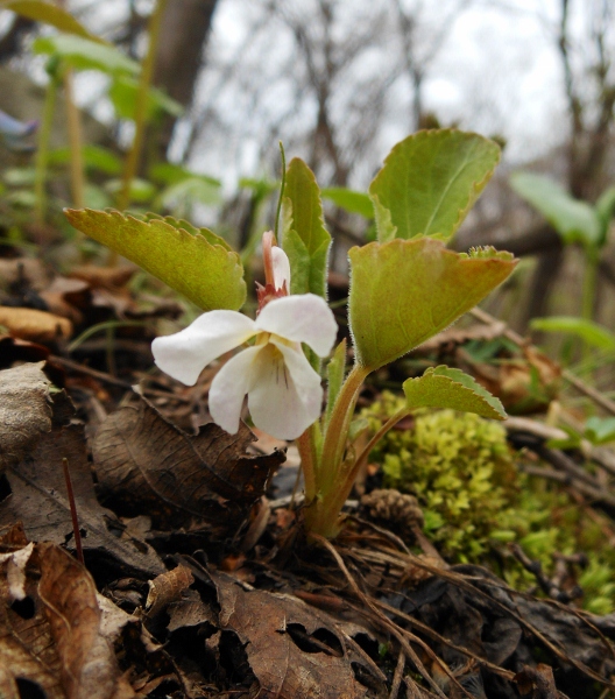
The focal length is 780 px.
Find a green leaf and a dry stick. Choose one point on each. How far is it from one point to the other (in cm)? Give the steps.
Green leaf: at (170, 255), depth ~ 8.8 cm
Dry stick: at (73, 512), depth ~ 8.0 cm
Gap across the image ~ 2.9 cm
Depth gap = 8.8 - 8.0 = 0.8 cm
Distance = sqrt(gap across the image**2 + depth gap**2) = sqrt(2.9**2 + 0.8**2) = 3.0 cm
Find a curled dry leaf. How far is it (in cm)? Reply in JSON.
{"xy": [178, 471], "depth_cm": 10.1}
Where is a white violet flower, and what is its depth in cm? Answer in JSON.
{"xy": [261, 359], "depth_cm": 8.7}
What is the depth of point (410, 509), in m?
0.12
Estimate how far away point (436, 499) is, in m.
0.12
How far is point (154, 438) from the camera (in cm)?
10.4
